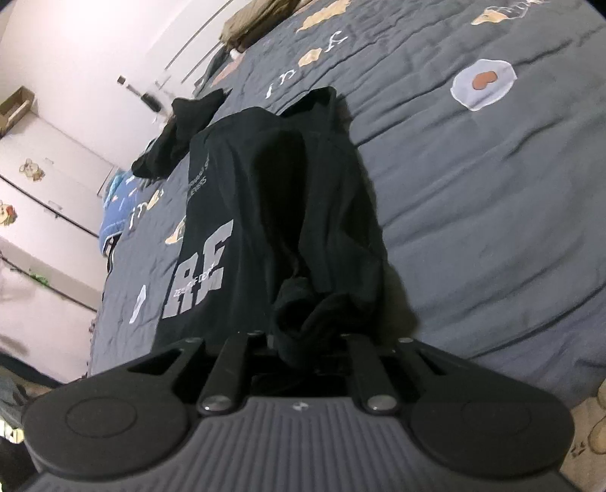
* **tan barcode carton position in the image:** No tan barcode carton in view
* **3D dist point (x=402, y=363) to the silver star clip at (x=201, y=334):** Can't see any silver star clip
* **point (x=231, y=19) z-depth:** 1.073 meters
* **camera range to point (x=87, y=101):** 1.563 meters
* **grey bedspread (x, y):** (x=473, y=211)
